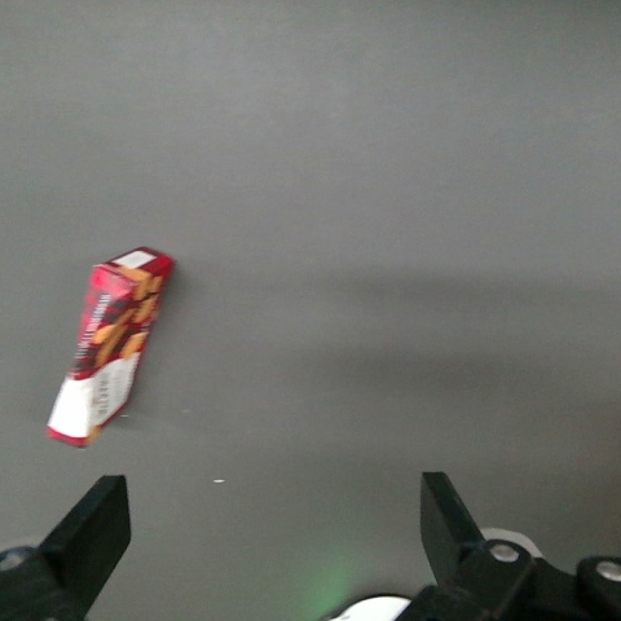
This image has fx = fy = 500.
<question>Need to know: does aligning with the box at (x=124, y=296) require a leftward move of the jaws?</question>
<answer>yes</answer>
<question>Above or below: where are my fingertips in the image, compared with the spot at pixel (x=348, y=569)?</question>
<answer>above</answer>
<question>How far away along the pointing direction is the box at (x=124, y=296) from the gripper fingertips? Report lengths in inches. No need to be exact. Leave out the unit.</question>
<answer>13</answer>
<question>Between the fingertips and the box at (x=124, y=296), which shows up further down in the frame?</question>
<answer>the fingertips</answer>
